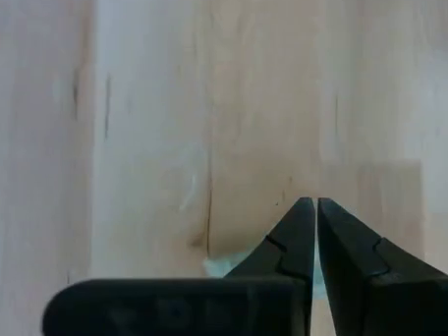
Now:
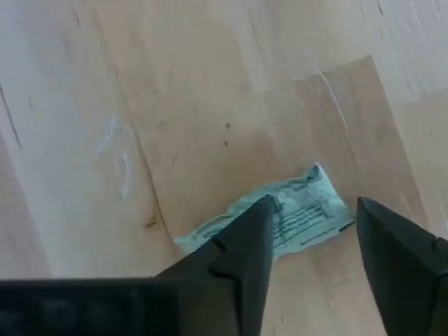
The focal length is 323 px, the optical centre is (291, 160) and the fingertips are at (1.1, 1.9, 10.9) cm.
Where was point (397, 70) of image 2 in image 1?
[438, 181]
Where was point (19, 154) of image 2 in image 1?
[103, 148]
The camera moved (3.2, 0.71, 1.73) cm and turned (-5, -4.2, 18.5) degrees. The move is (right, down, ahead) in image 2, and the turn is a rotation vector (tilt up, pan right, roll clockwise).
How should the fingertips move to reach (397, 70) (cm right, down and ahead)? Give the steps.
Match in image 1: (438, 181)
Lens distortion: small
Without the rotation = (438, 181) rotated by (5, 4.2, -18.5) degrees = (462, 100)
Parallax in x = 462 - 397 = 65 px
Pixels from centre = 462 - 291 = 171 px
Depth = (focal length · move right - pixels from centre · move ahead) / parallax = (323 · 3.2 - 171 · 1.73) / 65 = (1033.6 - 295.83) / 65 = 737.77 / 65 = 11.4 cm
Right of the camera = (x - centre x) · depth / focal length = (397 - 291) · 11.4 / 323 = 3.7 cm
Down from the camera = (y - centre y) · depth / focal length = (70 - 160) · 11.4 / 323 = -3.2 cm
Offset = (right, down, depth) - fingertips = (3.7, -3.2, 11.4) - (1.1, 1.9, 10.9) = (2.6, -5.1, 0.5) cm
If I closed now, would that point be between the fingertips? no
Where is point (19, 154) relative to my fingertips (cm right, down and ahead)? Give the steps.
Match in image 1: (103, 148)
Lens distortion: small
Without the rotation = (103, 148) rotated by (5, 4.2, -18.5) degrees = (134, 176)
Parallax in x = 134 - 19 = 115 px
Pixels from centre = 134 - 291 = -157 px
Depth = (focal length · move right - pixels from centre · move ahead) / parallax = (323 · 3.2 - (-157) · 1.73) / 115 = (1033.6 - (-271.61)) / 115 = 1305.21 / 115 = 11.3 cm
Right of the camera ≈ -9.7 cm
Down from the camera ≈ -0.2 cm
Offset = (right, down, depth) - fingertips = (-9.7, -0.2, 11.3) - (1.1, 1.9, 10.9) = (-10.8, -2.1, 0.4) cm
If I closed now, would that point be between the fingertips? no
